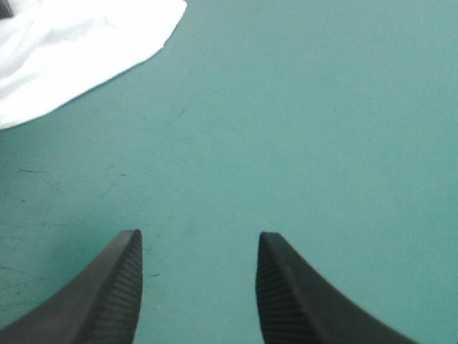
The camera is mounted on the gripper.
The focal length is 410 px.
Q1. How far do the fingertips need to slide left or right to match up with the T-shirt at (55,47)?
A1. 0.126 meters to the left

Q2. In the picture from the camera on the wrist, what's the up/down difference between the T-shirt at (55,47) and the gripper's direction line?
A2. 0.031 meters up

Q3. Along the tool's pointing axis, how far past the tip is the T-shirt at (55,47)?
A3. 0.268 meters

